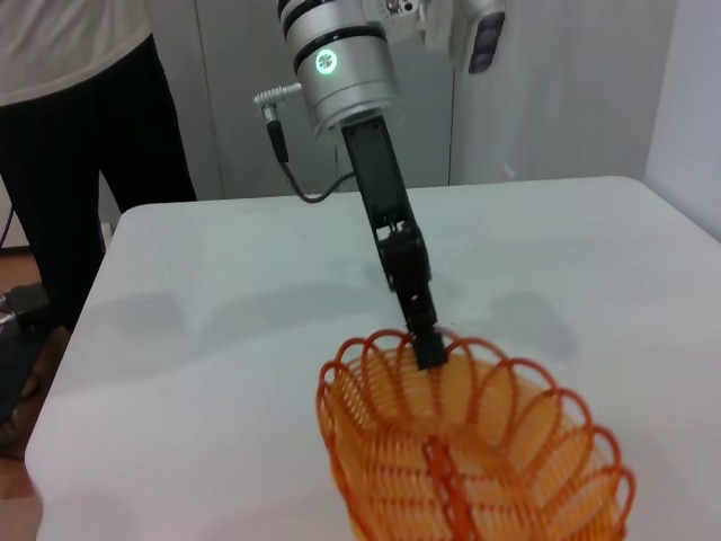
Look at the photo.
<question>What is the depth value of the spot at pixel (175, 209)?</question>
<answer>~29.9 in</answer>
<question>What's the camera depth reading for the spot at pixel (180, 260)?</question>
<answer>~25.9 in</answer>
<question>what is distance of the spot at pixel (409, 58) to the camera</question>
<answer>~66.5 in</answer>
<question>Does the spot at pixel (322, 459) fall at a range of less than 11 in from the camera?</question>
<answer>Nope</answer>
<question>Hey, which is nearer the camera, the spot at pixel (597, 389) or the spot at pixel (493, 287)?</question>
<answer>The spot at pixel (597, 389)</answer>
